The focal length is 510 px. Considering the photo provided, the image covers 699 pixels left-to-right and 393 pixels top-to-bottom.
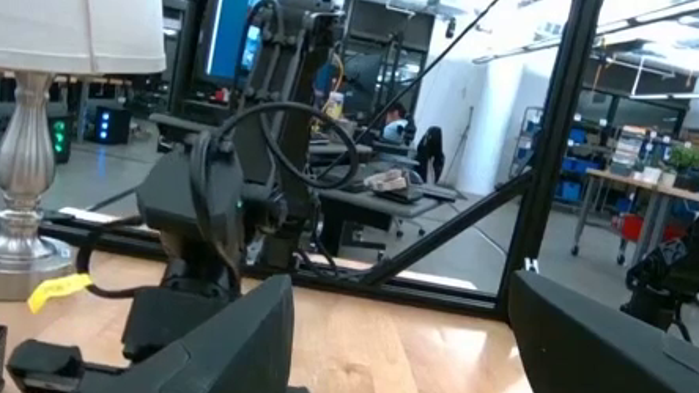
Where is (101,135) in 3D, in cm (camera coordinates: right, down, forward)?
(-269.1, -65.8, 553.7)

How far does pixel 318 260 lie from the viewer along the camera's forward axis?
0.802 m

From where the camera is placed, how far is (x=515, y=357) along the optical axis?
25.31 inches

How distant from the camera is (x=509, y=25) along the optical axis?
470.4 centimetres

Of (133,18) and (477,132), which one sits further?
(477,132)

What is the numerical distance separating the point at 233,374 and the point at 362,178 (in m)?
1.211

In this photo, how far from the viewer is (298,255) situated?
76.5cm

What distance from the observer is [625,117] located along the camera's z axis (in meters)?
4.913

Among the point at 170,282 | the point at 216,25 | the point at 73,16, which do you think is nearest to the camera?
the point at 170,282

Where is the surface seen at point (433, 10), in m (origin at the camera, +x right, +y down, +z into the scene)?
(0.806, -1.780, 4.866)

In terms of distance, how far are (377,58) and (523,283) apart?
4.593m

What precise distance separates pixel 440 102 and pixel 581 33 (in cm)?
430.9

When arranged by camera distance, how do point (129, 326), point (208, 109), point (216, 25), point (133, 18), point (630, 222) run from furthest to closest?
point (630, 222), point (208, 109), point (216, 25), point (133, 18), point (129, 326)

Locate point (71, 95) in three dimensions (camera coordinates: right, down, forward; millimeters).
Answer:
(-3043, -1113, 5580)

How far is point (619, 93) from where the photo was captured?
16.111 ft

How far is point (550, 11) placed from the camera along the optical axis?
15.153 ft

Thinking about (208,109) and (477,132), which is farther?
(477,132)

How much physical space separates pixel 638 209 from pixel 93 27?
197.85 inches

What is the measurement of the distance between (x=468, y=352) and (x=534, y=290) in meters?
0.577

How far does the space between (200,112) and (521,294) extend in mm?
1401

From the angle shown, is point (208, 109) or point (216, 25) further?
point (208, 109)

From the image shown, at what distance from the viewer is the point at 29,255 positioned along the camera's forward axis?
56.1 cm

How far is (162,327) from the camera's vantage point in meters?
0.284
